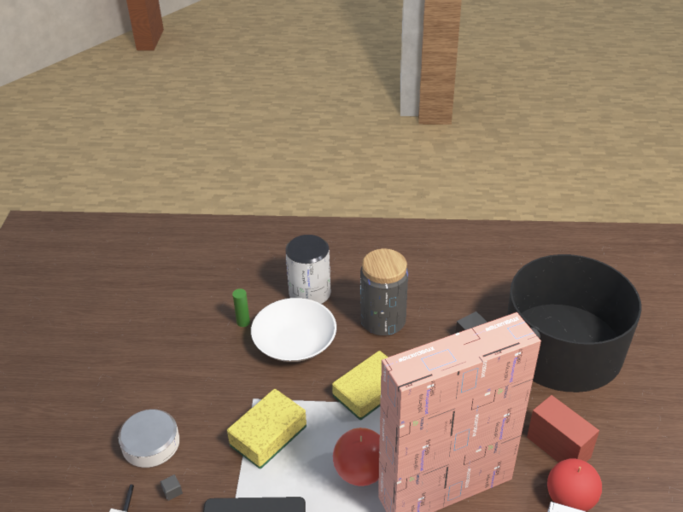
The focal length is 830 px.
How far away does the jar seen at x=383, y=292 sit from the point where this was shot? Roughly is fine.
The camera sees the jar seen at x=383, y=292 at a depth of 1.3 meters.
Work out whether the sponge seen at x=267, y=428 or the bowl seen at x=294, y=329 is the more distant one.
Of the sponge seen at x=267, y=428 and the bowl seen at x=294, y=329, the one with the larger depth is the bowl.
Depth to the point at x=20, y=398, please. Roughly is fine.
Seen from the camera, the point at x=20, y=398 lies at a depth of 1.3 meters.
Measure how far the block seen at x=171, y=487 and the jar seen at x=383, y=292 are from each other. Roughly is fine.
The distance of the block seen at x=171, y=487 from the jar seen at x=383, y=292 is about 0.4 meters.
Identify whichever of the point at x=621, y=311 and the point at x=456, y=497 lies farther from the camera.
In this photo, of the point at x=621, y=311 and the point at x=456, y=497, the more distant one is the point at x=621, y=311.
